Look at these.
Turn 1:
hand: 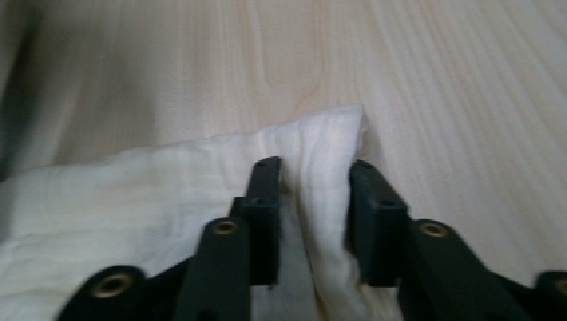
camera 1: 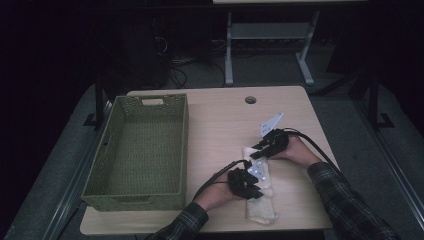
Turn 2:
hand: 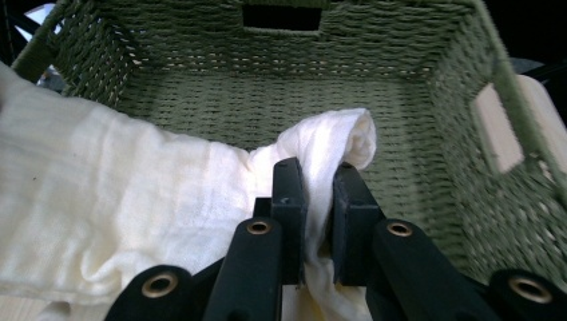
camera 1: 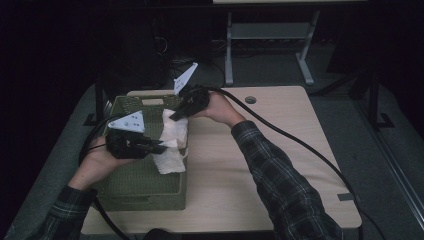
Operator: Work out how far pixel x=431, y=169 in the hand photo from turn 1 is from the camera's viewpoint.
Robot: 11.4 cm
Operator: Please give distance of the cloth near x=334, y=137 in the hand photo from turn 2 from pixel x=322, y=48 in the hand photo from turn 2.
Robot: 27.3 cm
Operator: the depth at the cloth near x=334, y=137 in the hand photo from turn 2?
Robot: 8.6 cm
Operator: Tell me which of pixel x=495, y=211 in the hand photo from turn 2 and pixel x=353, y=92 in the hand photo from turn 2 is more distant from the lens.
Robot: pixel x=353, y=92 in the hand photo from turn 2
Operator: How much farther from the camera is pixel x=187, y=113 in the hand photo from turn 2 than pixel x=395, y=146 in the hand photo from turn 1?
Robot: 21.3 cm
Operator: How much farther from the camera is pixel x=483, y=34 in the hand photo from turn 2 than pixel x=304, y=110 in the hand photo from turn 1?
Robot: 12.9 cm
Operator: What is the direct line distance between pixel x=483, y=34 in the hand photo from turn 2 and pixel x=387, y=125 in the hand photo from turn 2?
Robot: 12.0 cm
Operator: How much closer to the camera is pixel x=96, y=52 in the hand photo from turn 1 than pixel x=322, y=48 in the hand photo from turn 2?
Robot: 16.8 cm
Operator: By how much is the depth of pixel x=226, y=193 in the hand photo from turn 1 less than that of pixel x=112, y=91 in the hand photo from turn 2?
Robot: 22.1 cm
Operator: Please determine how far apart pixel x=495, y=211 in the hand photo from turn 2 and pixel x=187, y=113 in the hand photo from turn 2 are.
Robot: 31.2 cm
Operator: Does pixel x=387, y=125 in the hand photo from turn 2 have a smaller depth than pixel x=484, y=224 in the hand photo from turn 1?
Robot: no
